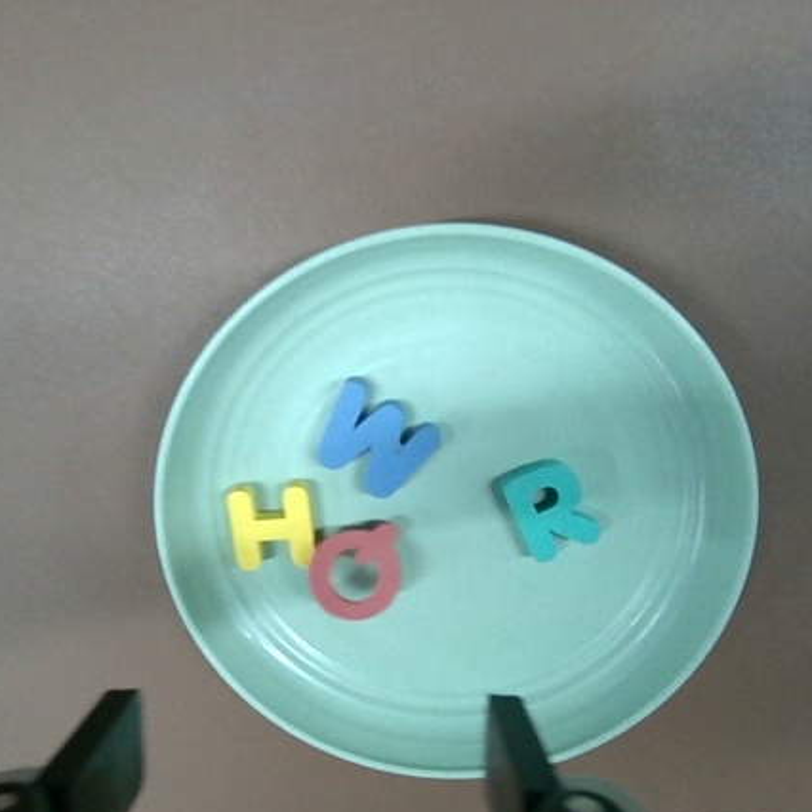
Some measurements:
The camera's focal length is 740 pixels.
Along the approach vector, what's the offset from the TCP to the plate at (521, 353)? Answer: roughly 9.1 centimetres
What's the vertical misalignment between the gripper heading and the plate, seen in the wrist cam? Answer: up 9.2 centimetres
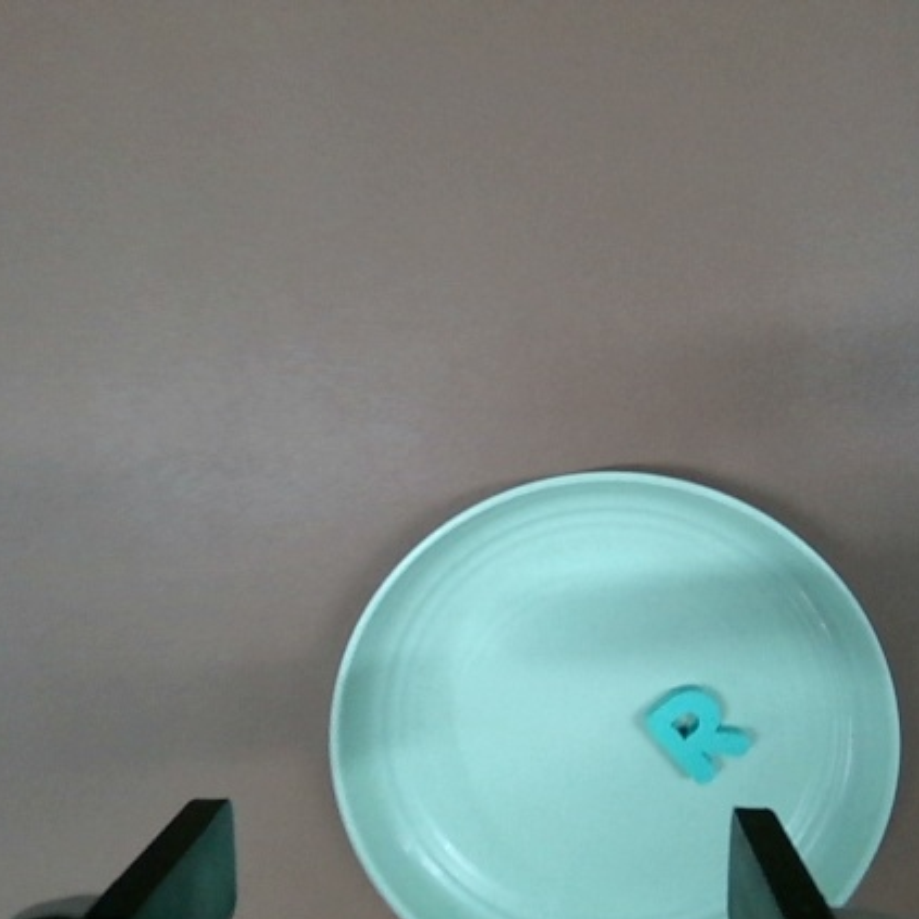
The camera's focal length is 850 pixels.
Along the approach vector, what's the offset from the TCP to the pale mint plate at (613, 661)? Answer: roughly 15.1 centimetres
